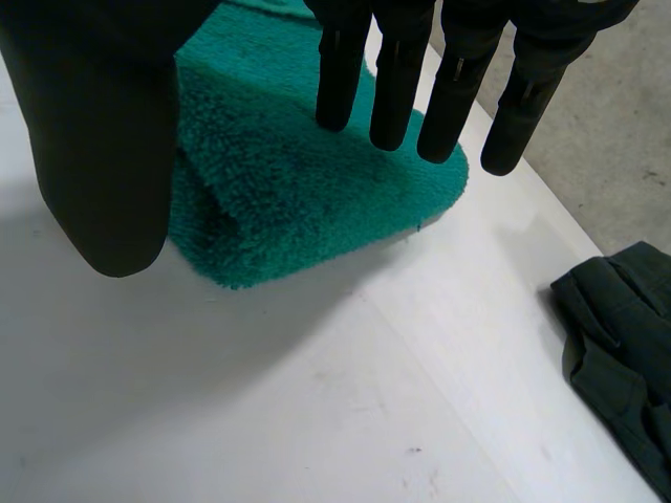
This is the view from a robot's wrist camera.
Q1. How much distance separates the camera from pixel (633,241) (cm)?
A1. 58.1 centimetres

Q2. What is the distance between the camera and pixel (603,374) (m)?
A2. 0.252 metres

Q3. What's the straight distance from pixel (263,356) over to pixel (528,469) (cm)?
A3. 13.9 centimetres

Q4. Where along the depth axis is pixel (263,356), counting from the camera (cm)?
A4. 12.9 centimetres

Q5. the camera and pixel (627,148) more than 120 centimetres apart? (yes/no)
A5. no

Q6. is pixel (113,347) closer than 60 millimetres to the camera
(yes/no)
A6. no

